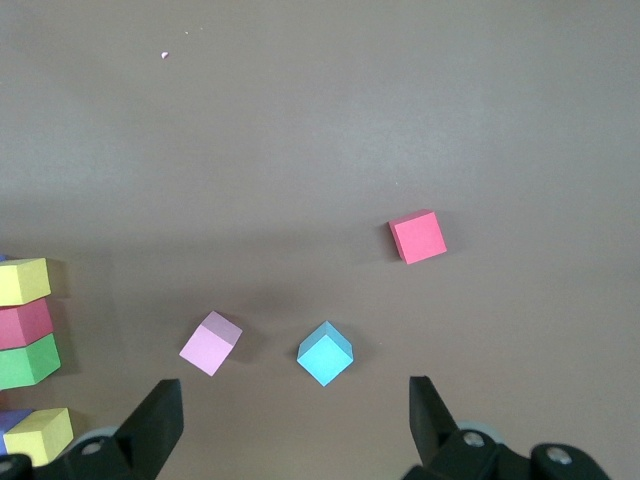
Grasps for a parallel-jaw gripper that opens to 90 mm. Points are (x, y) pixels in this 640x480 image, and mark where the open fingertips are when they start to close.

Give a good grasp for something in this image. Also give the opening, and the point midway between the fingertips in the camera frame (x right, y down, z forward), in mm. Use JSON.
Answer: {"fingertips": [[296, 352], [354, 354]], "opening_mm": 90, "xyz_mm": [4, 175, 603]}

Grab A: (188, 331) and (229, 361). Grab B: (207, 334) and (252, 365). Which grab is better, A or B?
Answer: A

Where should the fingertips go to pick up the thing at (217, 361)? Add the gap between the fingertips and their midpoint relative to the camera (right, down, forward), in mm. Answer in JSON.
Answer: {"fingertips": [[191, 327], [233, 356]], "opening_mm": 79, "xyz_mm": [-170, 155, 597]}

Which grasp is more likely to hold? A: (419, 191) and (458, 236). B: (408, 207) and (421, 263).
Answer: B

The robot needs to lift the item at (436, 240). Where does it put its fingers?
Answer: [[389, 244], [441, 226]]

